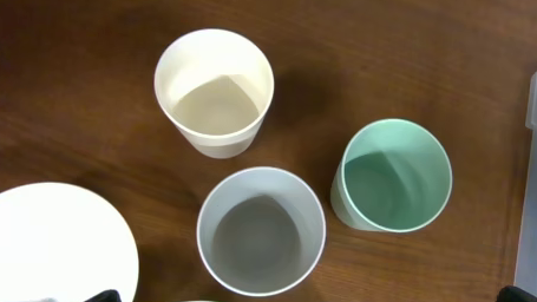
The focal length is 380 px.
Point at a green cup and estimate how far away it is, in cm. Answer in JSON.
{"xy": [392, 181], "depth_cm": 32.7}
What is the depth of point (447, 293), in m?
0.33
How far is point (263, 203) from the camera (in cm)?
30.5
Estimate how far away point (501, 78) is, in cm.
39.3
